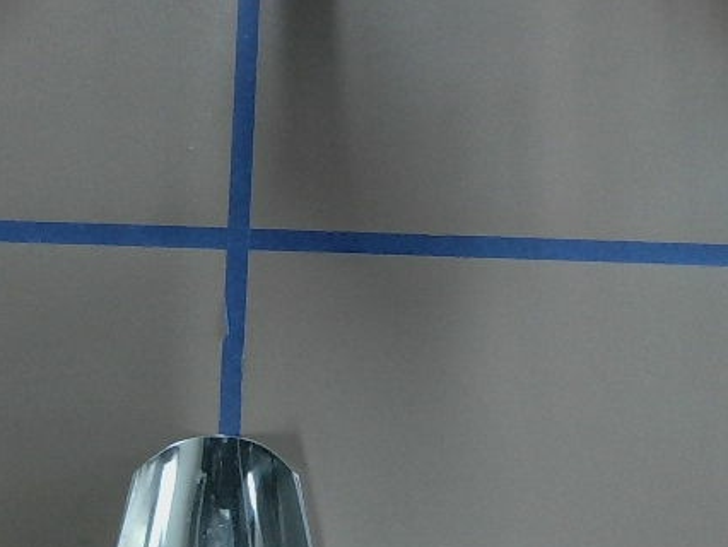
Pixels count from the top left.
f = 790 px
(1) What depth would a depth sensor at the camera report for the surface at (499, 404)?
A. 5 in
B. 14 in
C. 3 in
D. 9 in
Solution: B
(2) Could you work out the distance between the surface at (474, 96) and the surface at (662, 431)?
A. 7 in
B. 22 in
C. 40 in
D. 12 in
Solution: A
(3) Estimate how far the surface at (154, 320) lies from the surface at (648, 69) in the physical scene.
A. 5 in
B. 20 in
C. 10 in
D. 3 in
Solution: C
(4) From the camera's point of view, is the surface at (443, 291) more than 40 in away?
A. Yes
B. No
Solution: B
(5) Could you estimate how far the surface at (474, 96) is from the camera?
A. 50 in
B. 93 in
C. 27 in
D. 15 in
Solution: D
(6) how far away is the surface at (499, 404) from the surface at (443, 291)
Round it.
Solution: 2 in
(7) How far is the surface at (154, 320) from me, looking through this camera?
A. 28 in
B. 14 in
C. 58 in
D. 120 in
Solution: B
